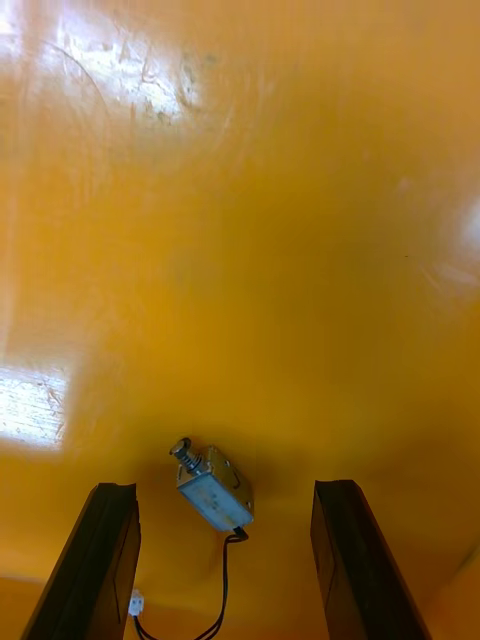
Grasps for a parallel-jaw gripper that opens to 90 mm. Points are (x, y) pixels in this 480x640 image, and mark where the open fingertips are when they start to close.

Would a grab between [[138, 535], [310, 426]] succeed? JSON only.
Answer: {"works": true}

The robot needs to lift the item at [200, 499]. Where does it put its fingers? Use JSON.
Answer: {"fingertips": [[166, 510], [270, 455]]}

